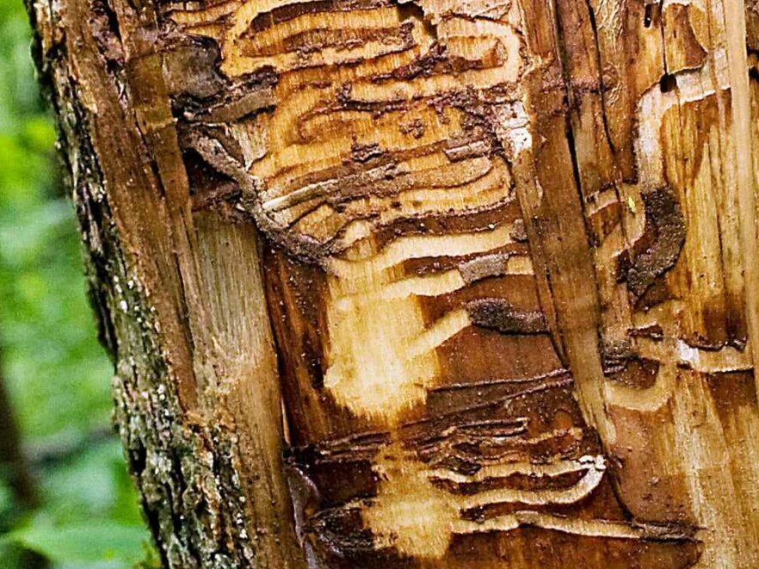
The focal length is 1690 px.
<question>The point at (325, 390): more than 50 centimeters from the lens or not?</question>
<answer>yes</answer>
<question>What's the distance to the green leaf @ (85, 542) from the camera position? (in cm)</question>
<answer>About 122.2 centimeters from the camera.</answer>
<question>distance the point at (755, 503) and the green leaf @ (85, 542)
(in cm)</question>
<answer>Somewhere around 47.6 centimeters.</answer>
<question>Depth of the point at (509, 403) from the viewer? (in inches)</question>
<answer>About 39.8 inches.</answer>
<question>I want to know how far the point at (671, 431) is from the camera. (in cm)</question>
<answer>Close to 100.9 centimeters.</answer>
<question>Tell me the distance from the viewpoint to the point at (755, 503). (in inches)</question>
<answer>39.8 inches.</answer>
